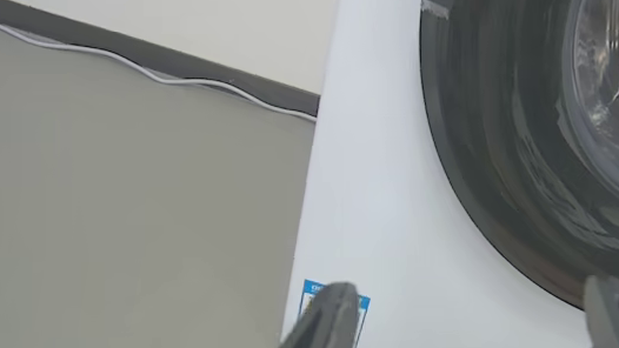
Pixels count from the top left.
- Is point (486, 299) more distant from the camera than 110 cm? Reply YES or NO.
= NO.
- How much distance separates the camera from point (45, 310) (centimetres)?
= 69.8
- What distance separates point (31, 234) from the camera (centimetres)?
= 78.8
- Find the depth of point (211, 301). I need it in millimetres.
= 736
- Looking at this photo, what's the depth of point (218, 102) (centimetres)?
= 110.4
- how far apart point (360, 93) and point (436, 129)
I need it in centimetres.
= 6.9
